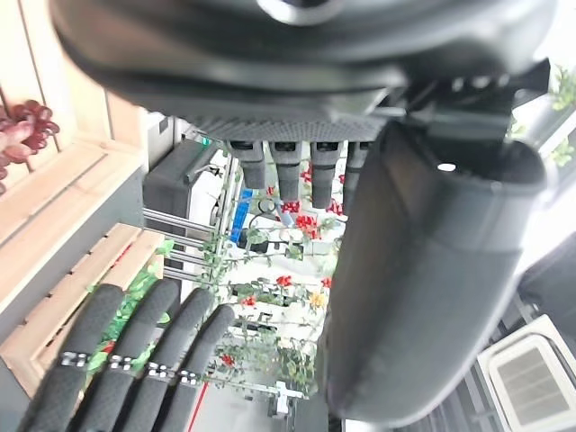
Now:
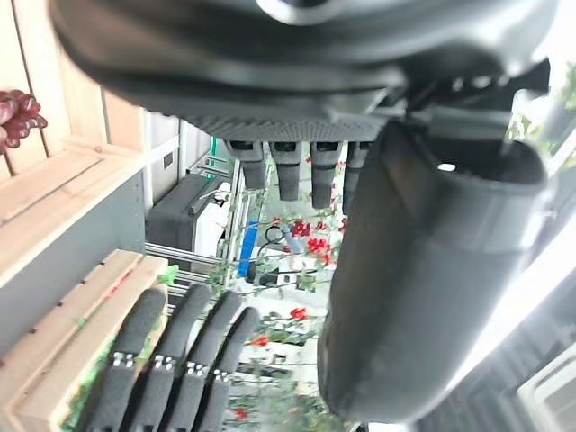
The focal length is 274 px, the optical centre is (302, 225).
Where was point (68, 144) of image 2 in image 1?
[76, 139]
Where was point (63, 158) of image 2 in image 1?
[72, 153]
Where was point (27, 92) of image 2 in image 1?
[41, 101]
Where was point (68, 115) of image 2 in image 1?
[76, 117]
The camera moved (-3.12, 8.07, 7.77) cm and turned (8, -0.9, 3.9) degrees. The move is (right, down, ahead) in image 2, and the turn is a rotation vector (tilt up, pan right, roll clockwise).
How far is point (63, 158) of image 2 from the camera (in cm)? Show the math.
In image 1: (72, 153)
Lens distortion: small
Corrected for the turn = (72, 153) rotated by (-8, 0.9, -3.9) degrees = (81, 208)
Shift in y = 208 − 158 = 50 px
Pixels from centre = 208 − 225 = -17 px
Depth = (focal length × move down − pixels from centre × move ahead) / shift = (274 × 8.07 − (-17) × 7.77) / 50 = (2211.18 − (-132.09)) / 50 = 2343.27 / 50 = 46.9 cm
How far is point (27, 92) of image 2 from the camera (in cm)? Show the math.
In image 1: (41, 101)
Lens distortion: small
Corrected for the turn = (41, 101) rotated by (-8, 0.9, -3.9) degrees = (55, 162)
Shift in y = 162 − 92 = 70 px
Pixels from centre = 162 − 225 = -63 px
Depth = (focal length × move down − pixels from centre × move ahead) / shift = (274 × 8.07 − (-63) × 7.77) / 70 = (2211.18 − (-489.51)) / 70 = 2700.69 / 70 = 38.6 cm
